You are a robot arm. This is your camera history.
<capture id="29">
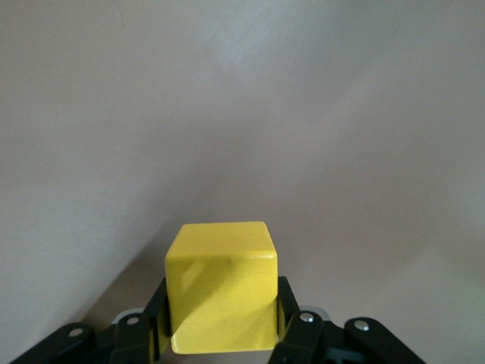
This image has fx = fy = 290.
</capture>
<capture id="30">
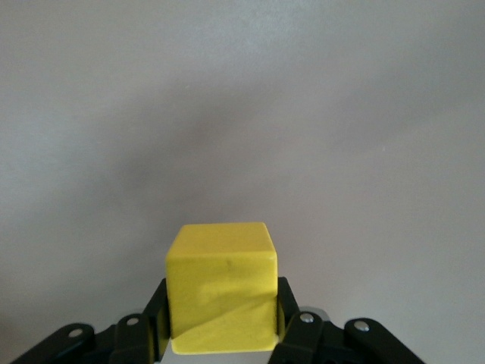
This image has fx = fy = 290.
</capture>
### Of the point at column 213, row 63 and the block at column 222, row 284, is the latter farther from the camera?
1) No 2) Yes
1

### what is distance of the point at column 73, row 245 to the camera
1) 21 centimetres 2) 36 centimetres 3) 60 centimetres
2

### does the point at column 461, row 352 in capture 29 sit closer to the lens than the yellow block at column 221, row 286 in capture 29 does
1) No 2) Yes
1

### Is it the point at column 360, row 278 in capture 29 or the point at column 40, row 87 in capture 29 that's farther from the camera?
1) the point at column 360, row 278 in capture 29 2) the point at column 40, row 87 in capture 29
1

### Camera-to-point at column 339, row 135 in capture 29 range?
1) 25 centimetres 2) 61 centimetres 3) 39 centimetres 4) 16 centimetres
3

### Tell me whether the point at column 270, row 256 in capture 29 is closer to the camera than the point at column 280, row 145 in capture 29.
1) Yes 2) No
1

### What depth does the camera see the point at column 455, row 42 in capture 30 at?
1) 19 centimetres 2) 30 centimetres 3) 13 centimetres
2

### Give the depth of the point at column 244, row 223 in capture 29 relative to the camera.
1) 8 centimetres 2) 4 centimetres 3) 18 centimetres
3

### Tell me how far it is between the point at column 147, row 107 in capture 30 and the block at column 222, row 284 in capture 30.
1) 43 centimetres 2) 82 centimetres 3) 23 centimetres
3

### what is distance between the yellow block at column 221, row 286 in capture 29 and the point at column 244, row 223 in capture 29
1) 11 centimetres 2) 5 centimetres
2

